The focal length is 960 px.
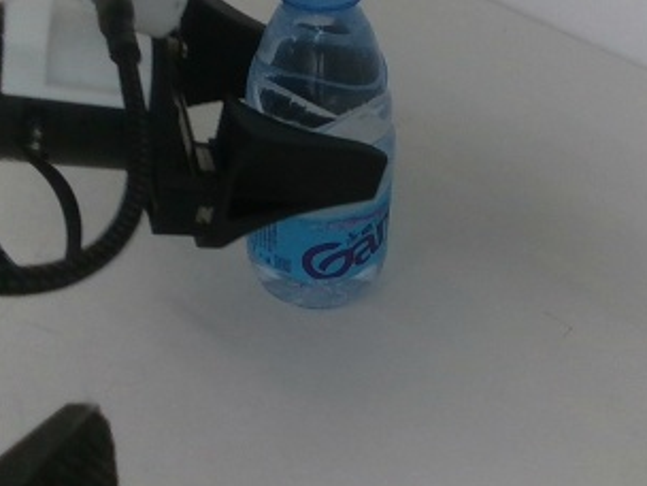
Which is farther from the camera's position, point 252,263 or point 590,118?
point 590,118

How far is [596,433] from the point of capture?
403 millimetres

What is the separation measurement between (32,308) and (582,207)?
274 mm

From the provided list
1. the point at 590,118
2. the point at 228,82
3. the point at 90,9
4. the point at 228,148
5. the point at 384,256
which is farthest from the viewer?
the point at 590,118

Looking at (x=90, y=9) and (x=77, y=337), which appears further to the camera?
(x=77, y=337)

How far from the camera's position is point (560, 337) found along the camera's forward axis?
0.437 metres

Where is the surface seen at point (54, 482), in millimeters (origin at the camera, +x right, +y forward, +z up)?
(-27, 98, -24)

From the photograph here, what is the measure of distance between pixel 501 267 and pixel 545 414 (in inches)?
3.31

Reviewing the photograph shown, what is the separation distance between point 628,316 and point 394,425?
127 millimetres

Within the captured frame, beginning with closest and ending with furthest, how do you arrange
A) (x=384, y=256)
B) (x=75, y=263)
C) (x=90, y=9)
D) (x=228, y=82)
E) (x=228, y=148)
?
(x=90, y=9) < (x=75, y=263) < (x=228, y=148) < (x=228, y=82) < (x=384, y=256)

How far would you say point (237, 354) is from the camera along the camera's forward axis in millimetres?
427

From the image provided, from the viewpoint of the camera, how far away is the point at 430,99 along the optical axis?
0.556 m

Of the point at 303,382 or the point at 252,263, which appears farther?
the point at 252,263

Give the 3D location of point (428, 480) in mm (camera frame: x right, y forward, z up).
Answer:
(42, 387, -95)

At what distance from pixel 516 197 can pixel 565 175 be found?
0.108ft

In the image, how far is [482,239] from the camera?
47.9cm

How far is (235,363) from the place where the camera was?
42.4cm

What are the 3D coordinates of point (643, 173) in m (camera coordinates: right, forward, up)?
(0.173, 0.514, 0.037)

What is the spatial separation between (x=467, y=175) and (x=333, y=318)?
4.81 inches

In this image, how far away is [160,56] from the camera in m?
0.343

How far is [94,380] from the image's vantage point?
416 mm

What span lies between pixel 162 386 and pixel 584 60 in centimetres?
33.4

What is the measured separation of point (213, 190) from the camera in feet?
1.113
